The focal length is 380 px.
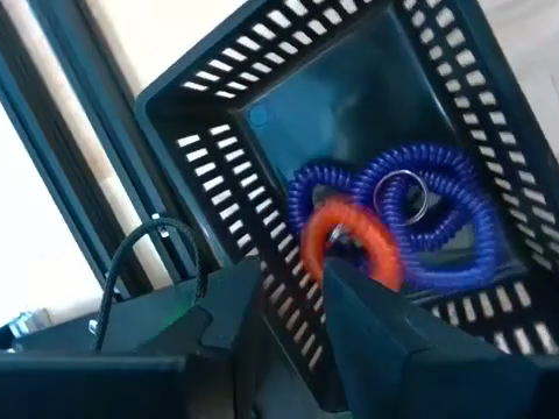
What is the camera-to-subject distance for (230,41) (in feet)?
0.43

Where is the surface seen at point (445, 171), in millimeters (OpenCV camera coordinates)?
(68, -16, 159)

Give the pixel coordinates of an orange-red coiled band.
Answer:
[352, 238]

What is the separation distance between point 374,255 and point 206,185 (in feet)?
0.25

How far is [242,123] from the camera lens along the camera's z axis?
0.613 feet

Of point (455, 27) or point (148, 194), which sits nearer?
point (455, 27)

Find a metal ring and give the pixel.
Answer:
(423,208)

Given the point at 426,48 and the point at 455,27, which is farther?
the point at 426,48

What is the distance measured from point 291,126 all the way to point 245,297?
0.391 feet

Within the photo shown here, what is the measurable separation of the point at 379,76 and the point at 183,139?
0.09 meters

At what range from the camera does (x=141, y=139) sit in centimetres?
19.8

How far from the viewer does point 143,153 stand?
19.7 centimetres

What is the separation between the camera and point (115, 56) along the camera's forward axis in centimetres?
20.1

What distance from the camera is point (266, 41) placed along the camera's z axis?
14.4cm

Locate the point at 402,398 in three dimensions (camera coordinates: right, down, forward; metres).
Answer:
(0.020, 0.031, 0.062)

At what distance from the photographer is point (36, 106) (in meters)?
0.21

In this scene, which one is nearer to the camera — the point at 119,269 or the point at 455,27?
the point at 455,27

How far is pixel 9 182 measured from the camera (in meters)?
0.26

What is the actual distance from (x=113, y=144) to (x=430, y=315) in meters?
0.18
